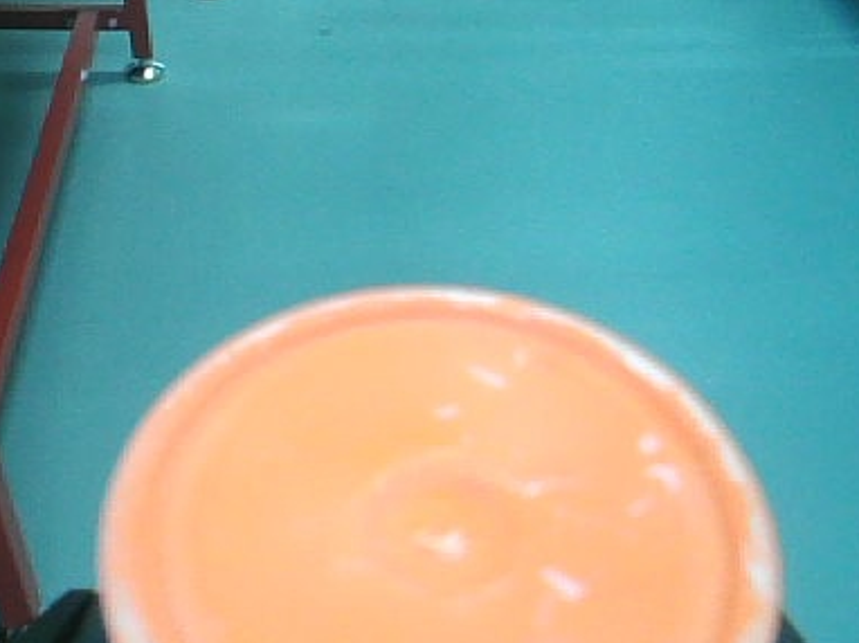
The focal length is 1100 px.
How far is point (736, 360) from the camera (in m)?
1.674
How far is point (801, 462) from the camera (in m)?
1.530
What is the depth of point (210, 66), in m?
2.275
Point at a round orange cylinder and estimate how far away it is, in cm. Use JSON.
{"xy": [444, 551], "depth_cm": 8.6}
